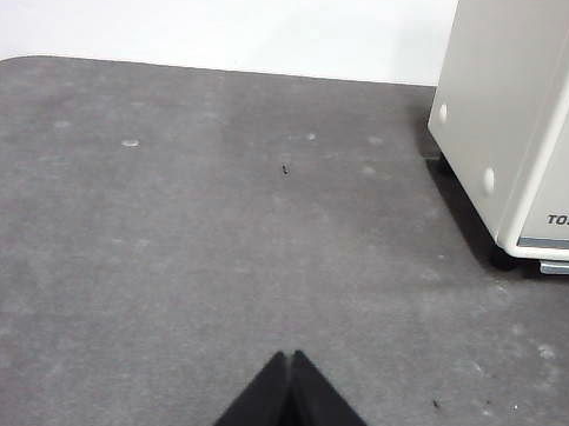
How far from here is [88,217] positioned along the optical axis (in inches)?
15.05

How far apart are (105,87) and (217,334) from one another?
0.416 metres

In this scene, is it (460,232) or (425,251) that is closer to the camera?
(425,251)

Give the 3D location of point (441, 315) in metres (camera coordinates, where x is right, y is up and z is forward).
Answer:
(0.095, -0.062, 0.320)

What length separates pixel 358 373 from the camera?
0.276m

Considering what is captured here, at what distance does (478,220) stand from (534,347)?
0.140 meters

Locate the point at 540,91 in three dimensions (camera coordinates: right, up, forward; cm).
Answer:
(14.2, 6.8, 30.1)

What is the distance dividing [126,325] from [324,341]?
109mm

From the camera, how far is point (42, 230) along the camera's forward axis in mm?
365

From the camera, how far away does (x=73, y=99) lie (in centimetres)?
57.6

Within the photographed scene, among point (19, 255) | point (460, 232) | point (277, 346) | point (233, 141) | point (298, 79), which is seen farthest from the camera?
point (298, 79)

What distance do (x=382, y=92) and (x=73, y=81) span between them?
368mm

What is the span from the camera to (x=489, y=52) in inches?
14.78

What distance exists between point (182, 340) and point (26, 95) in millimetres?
405

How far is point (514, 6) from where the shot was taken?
342mm

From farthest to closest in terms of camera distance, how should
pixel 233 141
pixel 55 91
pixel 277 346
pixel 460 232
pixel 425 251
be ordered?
pixel 55 91 → pixel 233 141 → pixel 460 232 → pixel 425 251 → pixel 277 346

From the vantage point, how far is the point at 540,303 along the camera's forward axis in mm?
339

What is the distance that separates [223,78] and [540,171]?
45.6 centimetres

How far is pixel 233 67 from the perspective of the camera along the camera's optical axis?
706mm

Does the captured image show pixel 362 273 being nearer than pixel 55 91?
Yes

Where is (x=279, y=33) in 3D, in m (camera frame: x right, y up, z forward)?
(-0.006, 0.225, 0.685)

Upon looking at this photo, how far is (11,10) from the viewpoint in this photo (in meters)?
0.666

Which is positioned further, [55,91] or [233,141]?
[55,91]
